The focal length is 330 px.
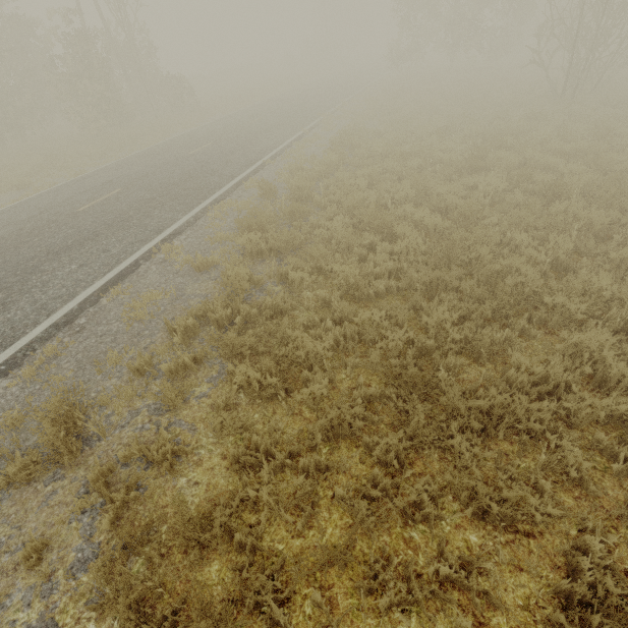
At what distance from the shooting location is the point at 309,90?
1065 inches

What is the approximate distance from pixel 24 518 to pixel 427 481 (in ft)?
13.9

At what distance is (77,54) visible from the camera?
60.5ft

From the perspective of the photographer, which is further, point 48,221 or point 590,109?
point 590,109

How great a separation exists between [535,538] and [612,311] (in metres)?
3.52

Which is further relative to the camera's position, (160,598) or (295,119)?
(295,119)

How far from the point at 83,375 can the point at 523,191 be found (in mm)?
10572

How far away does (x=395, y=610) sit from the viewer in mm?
2799

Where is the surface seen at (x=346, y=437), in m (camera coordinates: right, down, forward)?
(0.39, 1.48, 3.93)

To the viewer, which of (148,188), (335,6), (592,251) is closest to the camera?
(592,251)

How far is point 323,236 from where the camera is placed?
24.5 feet

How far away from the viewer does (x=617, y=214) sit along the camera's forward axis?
6.73 metres

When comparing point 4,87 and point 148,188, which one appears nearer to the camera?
point 148,188

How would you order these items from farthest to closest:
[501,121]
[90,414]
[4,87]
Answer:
[4,87] > [501,121] > [90,414]

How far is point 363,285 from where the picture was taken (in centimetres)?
570

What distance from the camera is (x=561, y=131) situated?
11.2 metres

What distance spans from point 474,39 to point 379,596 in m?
31.9

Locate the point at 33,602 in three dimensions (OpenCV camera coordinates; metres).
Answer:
(-2.50, 2.56, 2.91)

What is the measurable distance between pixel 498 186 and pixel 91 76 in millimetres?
20638

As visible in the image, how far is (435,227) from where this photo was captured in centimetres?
714

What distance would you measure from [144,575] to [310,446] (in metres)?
1.96

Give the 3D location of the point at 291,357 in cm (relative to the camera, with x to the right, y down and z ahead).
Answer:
(-33, 64, 479)
